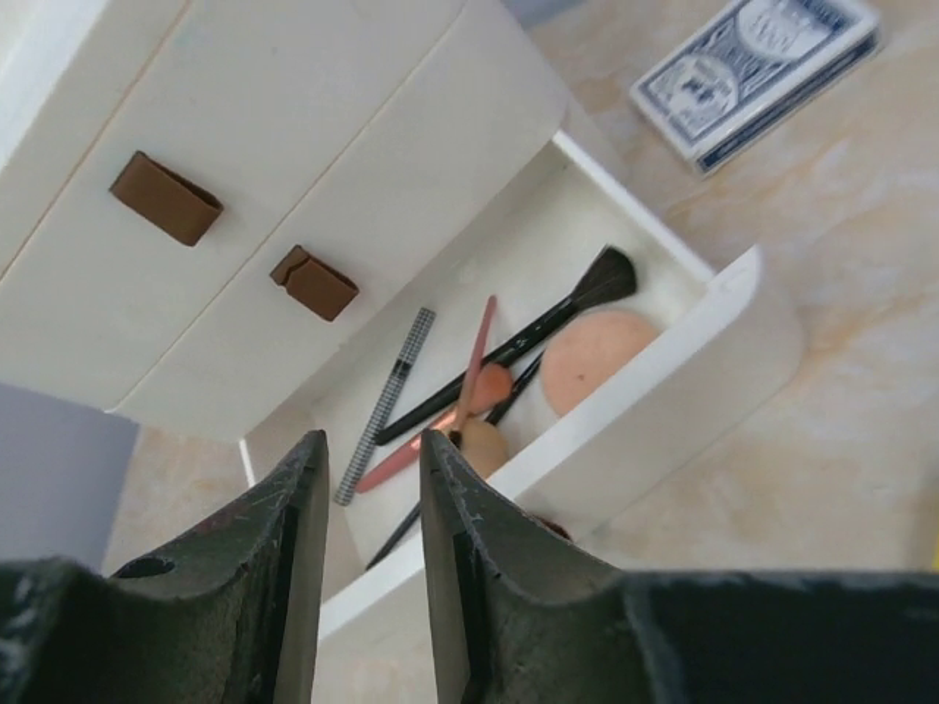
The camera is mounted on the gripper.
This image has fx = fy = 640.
<question>What distance is the black brush at x=609, y=279 from the robot's fingertips?</question>
<answer>About 189 millimetres</answer>
